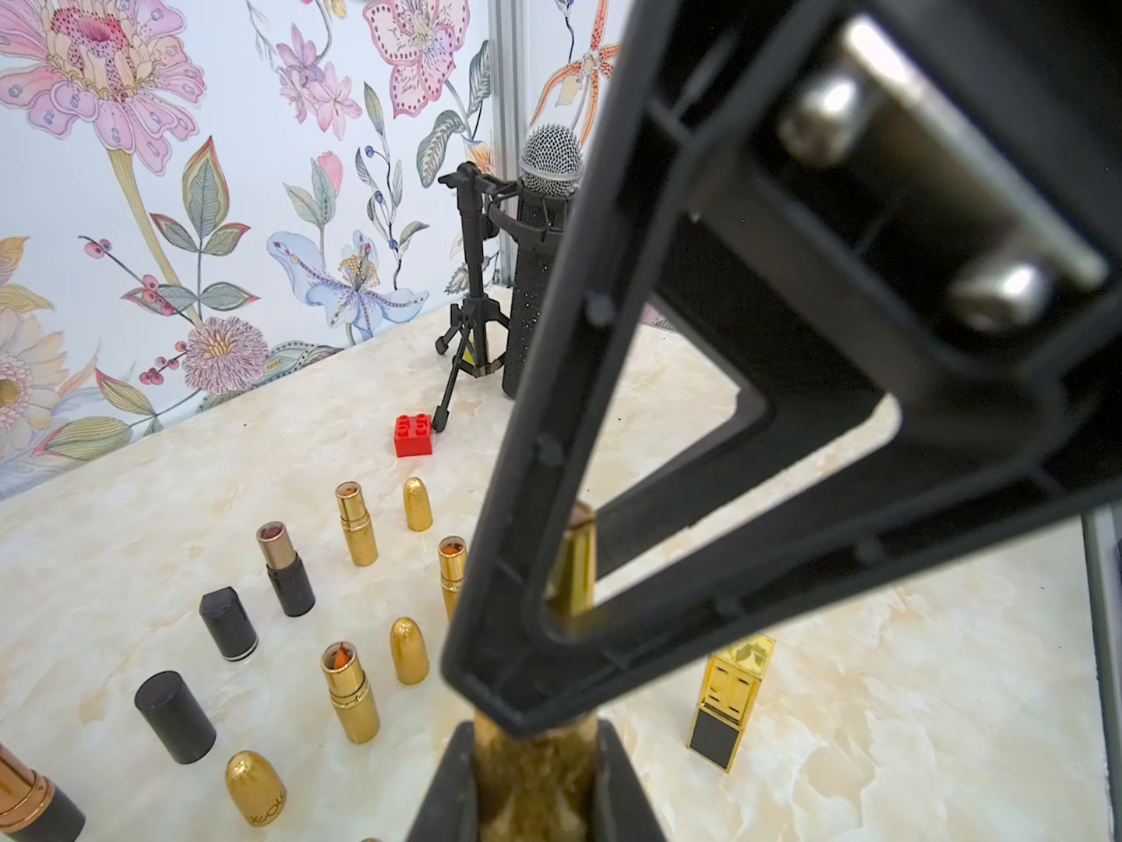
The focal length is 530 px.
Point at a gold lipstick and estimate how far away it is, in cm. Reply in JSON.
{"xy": [349, 492], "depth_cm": 35.6}
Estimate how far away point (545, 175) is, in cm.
41.2
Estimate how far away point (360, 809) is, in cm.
25.4
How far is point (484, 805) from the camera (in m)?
0.079
